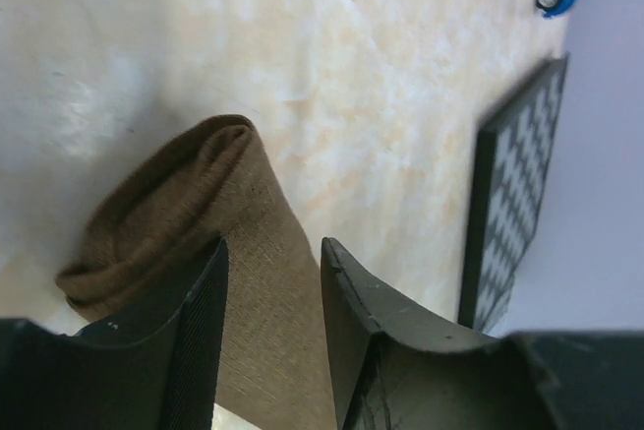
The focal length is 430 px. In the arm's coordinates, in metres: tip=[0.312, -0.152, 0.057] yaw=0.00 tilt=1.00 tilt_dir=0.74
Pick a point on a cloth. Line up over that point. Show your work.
Cloth: pixel (199, 194)
Where the gripper would land: (253, 242)
Error right in the picture ≈ -0.021 m
Error up in the picture ≈ 0.022 m
Picture right, in the arm's axes = (cos(yaw), sin(yaw)) = (cos(0.00), sin(0.00)) = (1.000, 0.000)
Picture up, in the arm's axes = (-sin(yaw), cos(yaw)) = (0.000, 1.000)
Move = error right · picture right + error up · picture up = -0.021 · (1.000, 0.000) + 0.022 · (0.000, 1.000) = (-0.021, 0.022) m
Target = tip + move = (0.312, -0.152) + (-0.021, 0.022) = (0.291, -0.130) m
Distance to move = √((-0.021)² + 0.022²) = 0.030 m
Lined up to begin with (within 0.02 m)? 0.030 ≥ 0.02, so no
